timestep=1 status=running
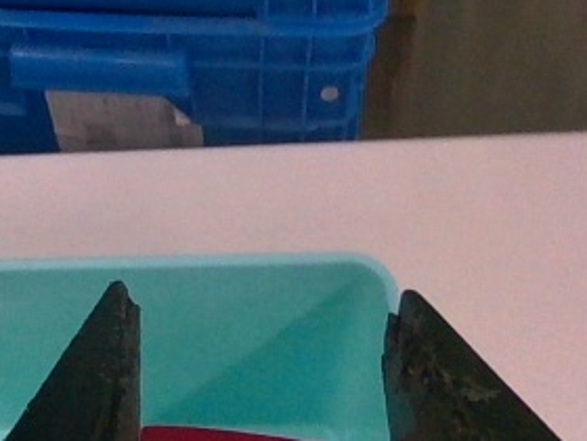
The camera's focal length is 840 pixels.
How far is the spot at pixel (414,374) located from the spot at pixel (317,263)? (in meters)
0.185 metres

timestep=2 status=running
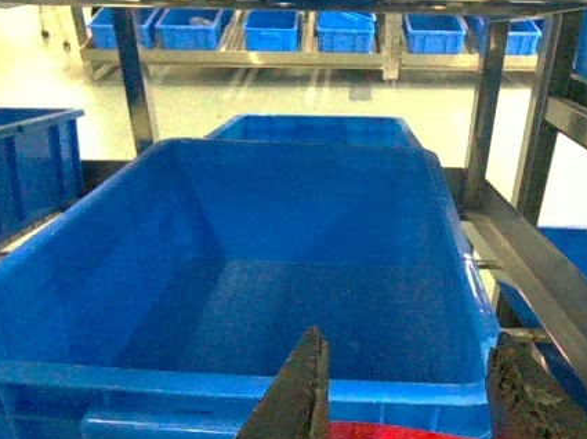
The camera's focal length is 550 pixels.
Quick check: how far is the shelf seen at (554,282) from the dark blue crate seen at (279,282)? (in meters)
0.367 metres

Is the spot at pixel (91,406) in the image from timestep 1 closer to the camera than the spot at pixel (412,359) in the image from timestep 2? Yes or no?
Yes

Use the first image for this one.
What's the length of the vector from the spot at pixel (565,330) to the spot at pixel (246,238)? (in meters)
0.151 metres

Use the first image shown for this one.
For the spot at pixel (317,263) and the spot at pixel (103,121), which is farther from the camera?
The spot at pixel (103,121)

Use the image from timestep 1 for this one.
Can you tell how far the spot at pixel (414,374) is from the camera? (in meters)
0.093 metres

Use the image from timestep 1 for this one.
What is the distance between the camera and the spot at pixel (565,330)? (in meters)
0.403 metres

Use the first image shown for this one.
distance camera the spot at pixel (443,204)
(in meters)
0.447 metres

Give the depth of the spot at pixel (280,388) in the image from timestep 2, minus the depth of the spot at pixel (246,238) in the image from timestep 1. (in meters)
-0.345 metres

